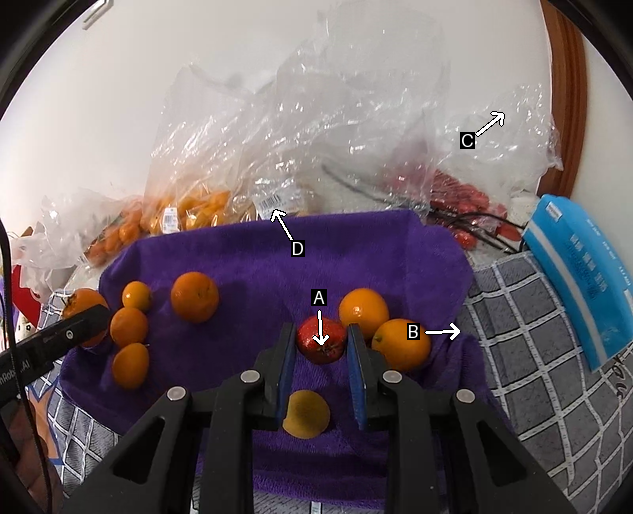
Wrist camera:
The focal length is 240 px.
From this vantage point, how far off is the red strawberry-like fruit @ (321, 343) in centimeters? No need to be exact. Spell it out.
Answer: eleven centimetres
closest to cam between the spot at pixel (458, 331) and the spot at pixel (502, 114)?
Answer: the spot at pixel (458, 331)
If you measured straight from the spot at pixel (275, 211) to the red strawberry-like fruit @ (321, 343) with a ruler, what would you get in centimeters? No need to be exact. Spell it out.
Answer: seventeen centimetres
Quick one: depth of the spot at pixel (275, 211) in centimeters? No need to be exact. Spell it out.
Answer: twenty-five centimetres
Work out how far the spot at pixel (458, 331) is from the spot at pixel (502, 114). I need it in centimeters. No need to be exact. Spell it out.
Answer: thirty centimetres
